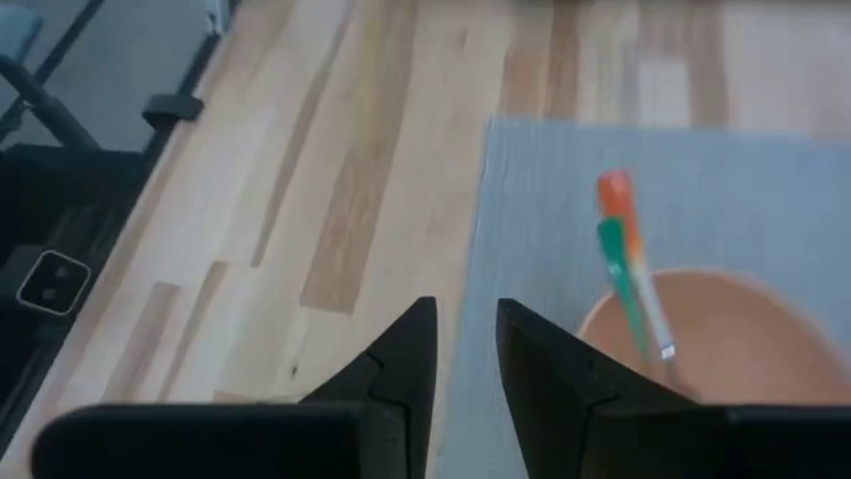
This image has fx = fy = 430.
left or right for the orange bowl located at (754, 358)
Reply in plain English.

Right, I think.

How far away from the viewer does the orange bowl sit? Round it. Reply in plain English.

The depth is 10 inches.

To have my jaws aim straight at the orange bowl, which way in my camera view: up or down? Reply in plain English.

Down, toward the orange bowl.

